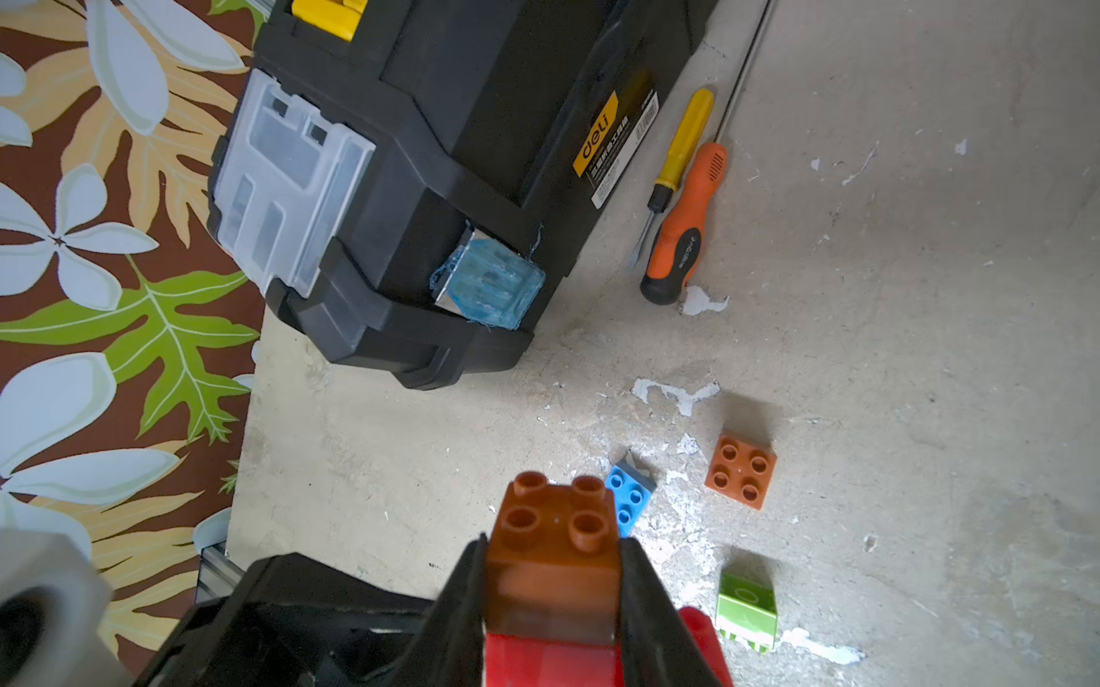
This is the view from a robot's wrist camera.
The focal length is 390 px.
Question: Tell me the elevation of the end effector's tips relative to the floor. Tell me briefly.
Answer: The tool tip's height over the floor is 21.0 centimetres.

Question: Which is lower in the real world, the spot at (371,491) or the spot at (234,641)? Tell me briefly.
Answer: The one that's lower is the spot at (371,491).

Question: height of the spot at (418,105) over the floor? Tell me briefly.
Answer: The spot at (418,105) is 18.1 centimetres above the floor.

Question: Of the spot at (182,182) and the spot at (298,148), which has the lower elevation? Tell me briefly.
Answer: Of the spot at (182,182) and the spot at (298,148), the spot at (182,182) is lower.

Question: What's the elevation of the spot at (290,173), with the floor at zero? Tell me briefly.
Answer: Measured up from the floor, the spot at (290,173) is at 18.6 centimetres.

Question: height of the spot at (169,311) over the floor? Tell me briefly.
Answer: Measured up from the floor, the spot at (169,311) is at 8.2 centimetres.

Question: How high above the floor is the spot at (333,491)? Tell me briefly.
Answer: Relative to the floor, the height of the spot at (333,491) is 0.0 centimetres.

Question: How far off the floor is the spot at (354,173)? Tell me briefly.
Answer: The spot at (354,173) is 18.4 centimetres above the floor.

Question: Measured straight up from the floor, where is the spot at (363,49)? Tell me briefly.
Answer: Measured up from the floor, the spot at (363,49) is at 18.3 centimetres.

